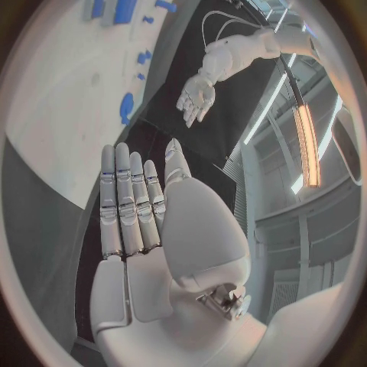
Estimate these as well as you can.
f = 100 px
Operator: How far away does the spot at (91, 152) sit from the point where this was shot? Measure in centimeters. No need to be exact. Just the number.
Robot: 17
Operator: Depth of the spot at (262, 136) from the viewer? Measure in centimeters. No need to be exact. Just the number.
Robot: 209
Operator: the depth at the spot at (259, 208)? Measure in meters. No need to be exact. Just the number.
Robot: 1.78
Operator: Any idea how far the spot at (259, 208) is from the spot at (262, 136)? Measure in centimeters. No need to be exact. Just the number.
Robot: 152
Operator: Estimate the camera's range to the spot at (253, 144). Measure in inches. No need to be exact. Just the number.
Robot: 94
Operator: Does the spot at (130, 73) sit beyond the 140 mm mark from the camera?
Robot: yes
